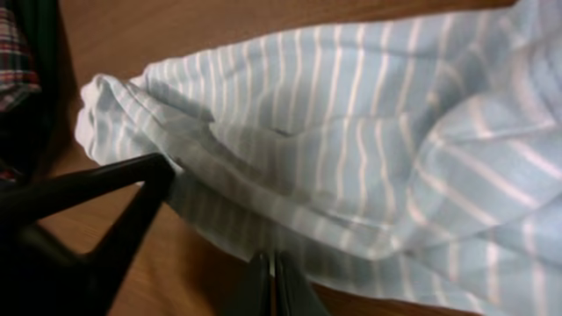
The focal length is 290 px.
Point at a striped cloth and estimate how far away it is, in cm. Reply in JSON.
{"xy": [357, 139], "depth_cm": 11.1}
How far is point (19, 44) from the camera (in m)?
0.280
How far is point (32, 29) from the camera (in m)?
0.299
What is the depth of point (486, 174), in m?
0.074
